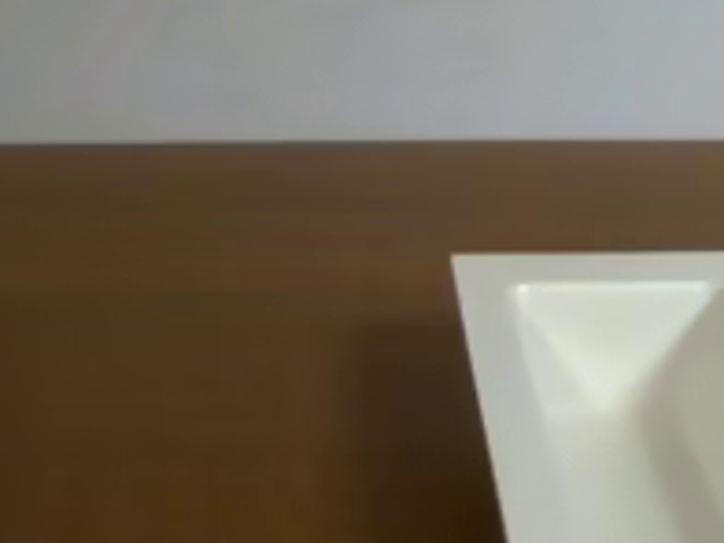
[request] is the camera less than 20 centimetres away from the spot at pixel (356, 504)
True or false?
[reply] False
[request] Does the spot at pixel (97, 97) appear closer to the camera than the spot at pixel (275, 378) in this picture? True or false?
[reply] False
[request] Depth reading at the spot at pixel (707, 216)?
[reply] 54.5 centimetres
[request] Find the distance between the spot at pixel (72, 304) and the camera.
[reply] 47.9 centimetres
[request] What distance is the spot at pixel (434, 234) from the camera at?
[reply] 53.0 centimetres
